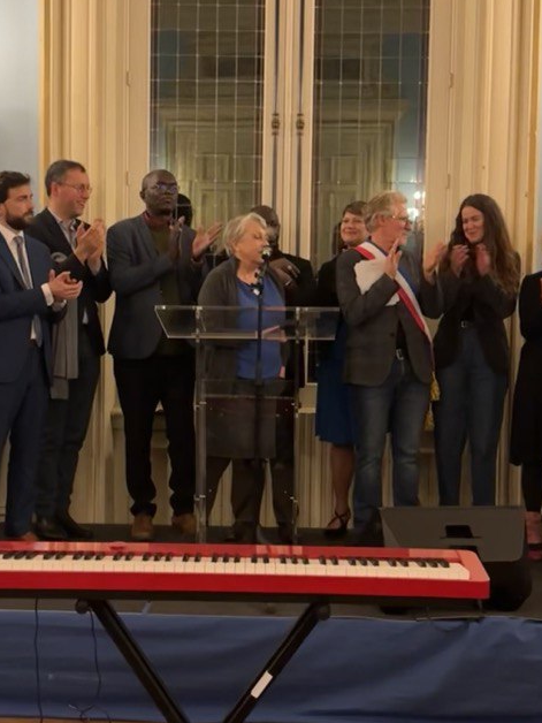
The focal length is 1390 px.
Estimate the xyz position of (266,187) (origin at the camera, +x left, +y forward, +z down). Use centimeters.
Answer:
(2, 654, -82)

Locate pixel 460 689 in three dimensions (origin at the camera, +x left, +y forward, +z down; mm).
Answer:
(-596, 4379, 1028)

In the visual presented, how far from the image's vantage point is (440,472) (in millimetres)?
5876

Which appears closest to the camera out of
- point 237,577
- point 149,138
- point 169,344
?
point 237,577

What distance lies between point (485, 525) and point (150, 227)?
1.91m

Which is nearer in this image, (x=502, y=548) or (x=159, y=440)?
(x=502, y=548)

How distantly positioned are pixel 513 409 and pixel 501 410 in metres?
0.05

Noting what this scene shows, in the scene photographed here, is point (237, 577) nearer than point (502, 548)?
Yes

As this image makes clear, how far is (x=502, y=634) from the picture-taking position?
4.36m

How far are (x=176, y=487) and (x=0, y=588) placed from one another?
10.1 feet

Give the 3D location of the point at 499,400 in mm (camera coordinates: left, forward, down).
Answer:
(-941, 5751, 159)

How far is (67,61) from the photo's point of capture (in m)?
6.33

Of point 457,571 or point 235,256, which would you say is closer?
point 457,571

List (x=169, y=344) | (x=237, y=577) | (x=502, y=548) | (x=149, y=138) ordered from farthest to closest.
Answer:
(x=149, y=138)
(x=169, y=344)
(x=502, y=548)
(x=237, y=577)

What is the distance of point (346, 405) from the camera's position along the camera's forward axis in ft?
18.9

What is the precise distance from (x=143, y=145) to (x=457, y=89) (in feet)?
4.89

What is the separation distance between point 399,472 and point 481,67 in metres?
1.97

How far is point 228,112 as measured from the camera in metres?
6.58

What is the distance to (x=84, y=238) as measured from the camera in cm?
543

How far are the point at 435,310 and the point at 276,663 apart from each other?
303cm

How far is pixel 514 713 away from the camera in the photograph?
14.3 ft

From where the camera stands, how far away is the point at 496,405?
18.9 ft

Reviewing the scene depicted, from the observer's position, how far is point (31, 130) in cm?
636
